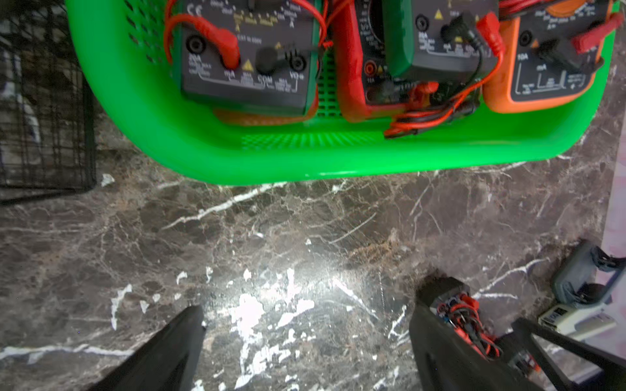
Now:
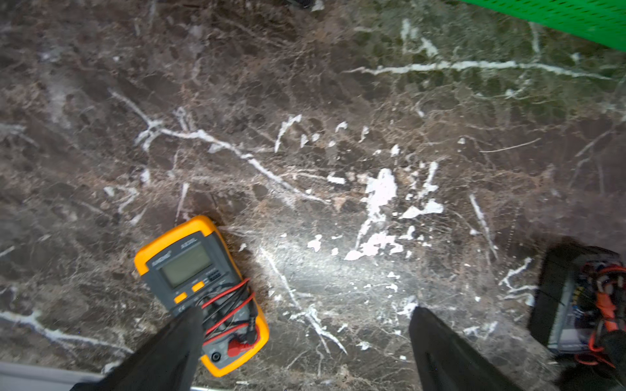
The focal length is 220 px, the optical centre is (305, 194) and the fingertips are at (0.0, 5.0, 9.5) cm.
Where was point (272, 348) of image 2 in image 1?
out of view
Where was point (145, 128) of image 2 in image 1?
out of view
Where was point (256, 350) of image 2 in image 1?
out of view
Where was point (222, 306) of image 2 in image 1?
out of view
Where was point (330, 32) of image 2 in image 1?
[131, 199]
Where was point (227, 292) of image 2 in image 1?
out of view
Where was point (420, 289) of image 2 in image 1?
[320, 376]
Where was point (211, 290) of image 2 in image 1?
out of view
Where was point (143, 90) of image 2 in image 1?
out of view
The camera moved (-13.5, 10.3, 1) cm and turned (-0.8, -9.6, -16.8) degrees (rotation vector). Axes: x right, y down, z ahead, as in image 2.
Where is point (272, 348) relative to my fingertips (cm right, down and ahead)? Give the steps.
Same point in image 1: out of view, so can't triangulate
Estimated depth ≈ 26.8 cm
Right of the camera ≈ -4.1 cm
Down from the camera ≈ 17.6 cm
Offset = (right, down, depth) − fingertips = (-4.1, 17.6, 26.8) − (0.0, 5.0, 9.5) = (-4.1, 12.6, 17.3) cm
If I closed now, would that point be between the fingertips? no
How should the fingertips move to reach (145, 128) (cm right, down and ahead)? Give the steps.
Same point in image 1: out of view, so can't triangulate
Estimated depth ≈ 21.2 cm
Right of the camera ≈ -15.5 cm
Down from the camera ≈ -6.0 cm
Offset = (right, down, depth) − fingertips = (-15.5, -6.0, 21.2) − (0.0, 5.0, 9.5) = (-15.5, -11.0, 11.7) cm
If I closed now, would that point be between the fingertips? no
